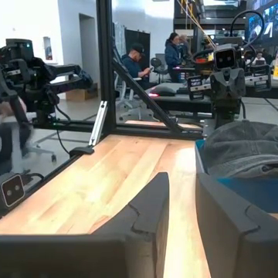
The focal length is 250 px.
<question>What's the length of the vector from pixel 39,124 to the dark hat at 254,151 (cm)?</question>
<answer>71.5 cm.</answer>
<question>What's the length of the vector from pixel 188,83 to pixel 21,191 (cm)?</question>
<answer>41.2 cm.</answer>
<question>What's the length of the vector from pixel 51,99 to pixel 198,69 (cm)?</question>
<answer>52.1 cm.</answer>
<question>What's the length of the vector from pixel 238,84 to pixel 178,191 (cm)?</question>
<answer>25.6 cm.</answer>
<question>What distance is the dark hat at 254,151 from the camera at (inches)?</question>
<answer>16.0 in.</answer>
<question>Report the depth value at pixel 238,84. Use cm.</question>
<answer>51.5 cm.</answer>
